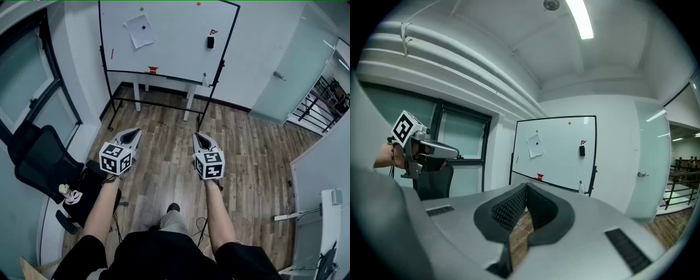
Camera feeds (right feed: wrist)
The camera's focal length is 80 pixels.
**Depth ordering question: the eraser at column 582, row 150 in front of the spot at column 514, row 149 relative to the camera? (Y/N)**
Y

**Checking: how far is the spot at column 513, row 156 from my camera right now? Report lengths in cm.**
about 144.2 cm

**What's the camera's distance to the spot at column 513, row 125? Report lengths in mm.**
about 1655 mm

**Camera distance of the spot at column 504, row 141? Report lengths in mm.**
about 1489 mm

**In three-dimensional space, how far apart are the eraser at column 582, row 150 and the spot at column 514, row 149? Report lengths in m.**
about 1.040 m

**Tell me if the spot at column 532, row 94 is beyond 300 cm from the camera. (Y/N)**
N

